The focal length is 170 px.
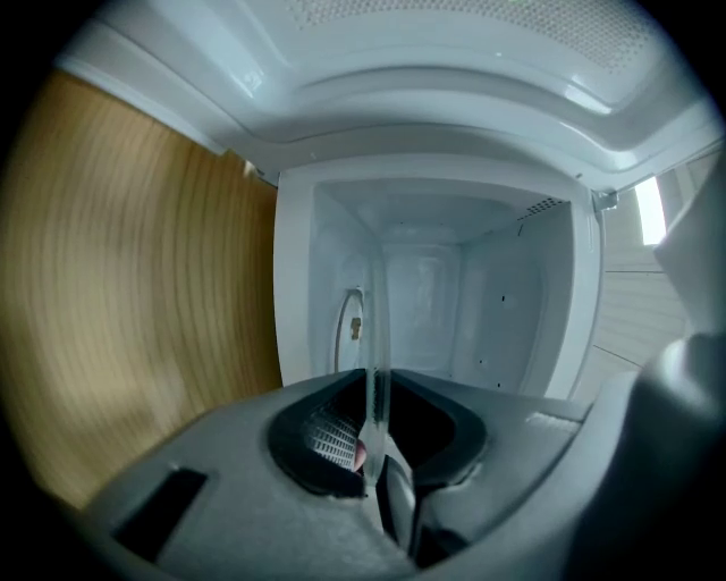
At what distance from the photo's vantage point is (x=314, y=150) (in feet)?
0.24

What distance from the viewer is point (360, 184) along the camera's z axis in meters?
0.10

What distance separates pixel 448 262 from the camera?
0.32m

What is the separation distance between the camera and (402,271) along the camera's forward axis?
34.5 centimetres

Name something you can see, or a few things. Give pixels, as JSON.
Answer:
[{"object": "clear glass turntable plate", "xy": [373, 342]}]

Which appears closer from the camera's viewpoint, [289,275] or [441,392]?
[441,392]

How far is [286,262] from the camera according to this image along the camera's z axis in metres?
0.10

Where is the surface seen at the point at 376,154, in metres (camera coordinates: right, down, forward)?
(0.006, -0.071, 0.076)

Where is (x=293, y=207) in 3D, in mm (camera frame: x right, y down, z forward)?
(-44, -51, 94)

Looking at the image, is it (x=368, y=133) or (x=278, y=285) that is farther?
(x=278, y=285)

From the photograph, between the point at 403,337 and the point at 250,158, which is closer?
the point at 250,158

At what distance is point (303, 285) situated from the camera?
0.10m

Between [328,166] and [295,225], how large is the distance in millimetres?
40

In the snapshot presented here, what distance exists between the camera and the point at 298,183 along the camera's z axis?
91 millimetres

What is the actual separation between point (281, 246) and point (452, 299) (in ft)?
1.07

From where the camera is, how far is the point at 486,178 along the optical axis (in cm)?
7.5

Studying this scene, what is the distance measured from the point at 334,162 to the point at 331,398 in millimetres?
121
